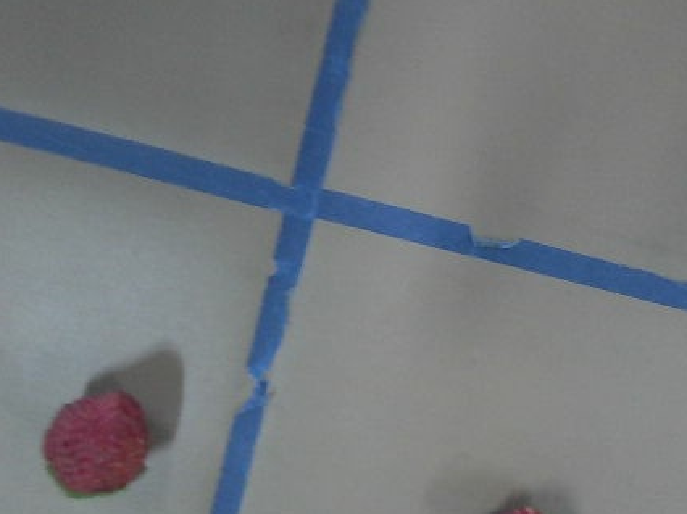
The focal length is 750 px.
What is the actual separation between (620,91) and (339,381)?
0.425 feet

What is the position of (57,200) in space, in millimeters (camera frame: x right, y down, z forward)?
(-87, -17, 239)

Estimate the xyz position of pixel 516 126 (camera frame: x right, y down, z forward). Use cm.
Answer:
(5.3, -4.0, 22.8)

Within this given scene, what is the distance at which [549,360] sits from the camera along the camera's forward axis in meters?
0.249

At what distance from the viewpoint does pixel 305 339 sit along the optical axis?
24.9 cm

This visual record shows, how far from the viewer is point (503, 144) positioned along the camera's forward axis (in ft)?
0.754

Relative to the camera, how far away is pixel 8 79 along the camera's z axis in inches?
9.04

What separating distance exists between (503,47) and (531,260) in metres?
0.067

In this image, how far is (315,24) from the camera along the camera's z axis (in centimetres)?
22.3

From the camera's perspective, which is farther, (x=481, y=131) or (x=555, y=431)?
(x=555, y=431)

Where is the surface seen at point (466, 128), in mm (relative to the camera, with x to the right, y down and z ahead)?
(38, -39, 229)

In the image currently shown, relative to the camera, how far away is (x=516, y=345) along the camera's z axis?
248 mm

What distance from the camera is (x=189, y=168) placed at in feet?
0.770

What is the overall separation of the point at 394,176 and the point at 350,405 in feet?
0.262

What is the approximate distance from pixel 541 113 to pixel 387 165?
4.9cm

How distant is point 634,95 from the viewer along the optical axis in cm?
22.5

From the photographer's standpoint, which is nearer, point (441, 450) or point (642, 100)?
point (642, 100)

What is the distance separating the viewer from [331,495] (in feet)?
0.870

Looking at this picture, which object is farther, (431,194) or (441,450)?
(441,450)

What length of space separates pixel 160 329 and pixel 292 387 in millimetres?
47

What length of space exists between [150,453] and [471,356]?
4.54 inches
